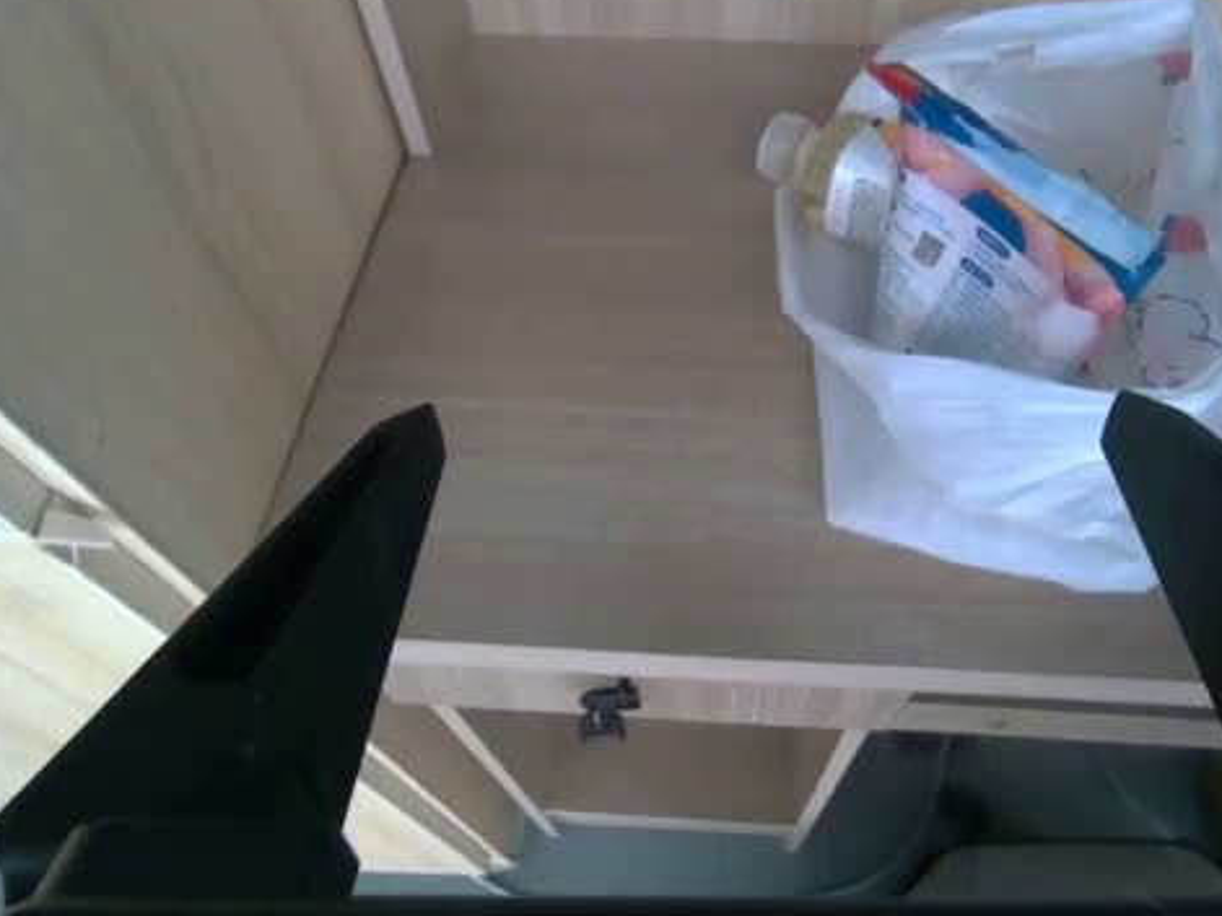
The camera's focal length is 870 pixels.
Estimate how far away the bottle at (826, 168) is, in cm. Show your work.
Actual span ≈ 5.9 cm
Edges: (813, 223), (840, 115)
Apparent span = √((840 - 813)² + (223 - 115)²) = 111 px
Distance from the camera = focal length × actual span / apparent span = 870 × 5.9 / 111 = 46.2 cm
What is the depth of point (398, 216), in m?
0.512
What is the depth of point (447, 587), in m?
0.381
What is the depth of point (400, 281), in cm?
48.2
